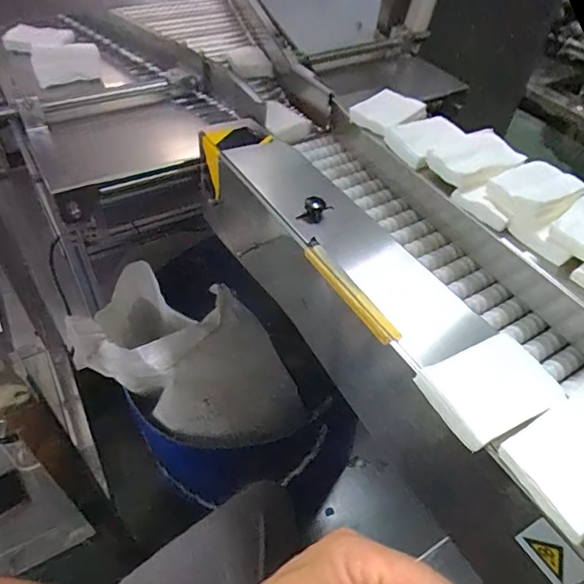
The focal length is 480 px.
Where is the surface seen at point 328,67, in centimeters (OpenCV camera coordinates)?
(7.5, -45.9, 98.7)

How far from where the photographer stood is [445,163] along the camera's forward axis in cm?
60.2

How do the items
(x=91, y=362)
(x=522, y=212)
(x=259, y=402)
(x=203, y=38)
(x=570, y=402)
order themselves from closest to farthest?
1. (x=570, y=402)
2. (x=522, y=212)
3. (x=91, y=362)
4. (x=259, y=402)
5. (x=203, y=38)

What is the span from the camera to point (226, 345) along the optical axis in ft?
2.669

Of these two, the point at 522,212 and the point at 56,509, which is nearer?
the point at 522,212

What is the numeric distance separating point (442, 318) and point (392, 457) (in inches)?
20.17

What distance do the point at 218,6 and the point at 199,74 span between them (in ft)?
1.131

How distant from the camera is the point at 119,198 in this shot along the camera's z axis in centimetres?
103.9

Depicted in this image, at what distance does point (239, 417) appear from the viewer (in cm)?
88.7

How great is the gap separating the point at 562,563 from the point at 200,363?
0.573m

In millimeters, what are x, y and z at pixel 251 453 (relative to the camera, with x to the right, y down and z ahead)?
(-95, 376, 1126)

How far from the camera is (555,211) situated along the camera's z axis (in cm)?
53.4

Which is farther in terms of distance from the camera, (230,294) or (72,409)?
(72,409)

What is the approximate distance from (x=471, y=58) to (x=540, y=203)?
77.3 cm

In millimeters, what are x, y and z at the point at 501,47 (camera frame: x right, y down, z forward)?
(505, -590, 1165)

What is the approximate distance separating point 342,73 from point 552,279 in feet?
2.208

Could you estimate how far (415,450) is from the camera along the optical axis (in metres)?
0.962

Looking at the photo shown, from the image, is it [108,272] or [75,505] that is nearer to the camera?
[75,505]

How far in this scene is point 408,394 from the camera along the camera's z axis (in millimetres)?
961

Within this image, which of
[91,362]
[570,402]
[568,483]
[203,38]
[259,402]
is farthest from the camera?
[203,38]

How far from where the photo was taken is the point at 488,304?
0.570 metres

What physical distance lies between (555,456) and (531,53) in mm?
1233

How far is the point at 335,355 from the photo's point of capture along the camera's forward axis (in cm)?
94.2
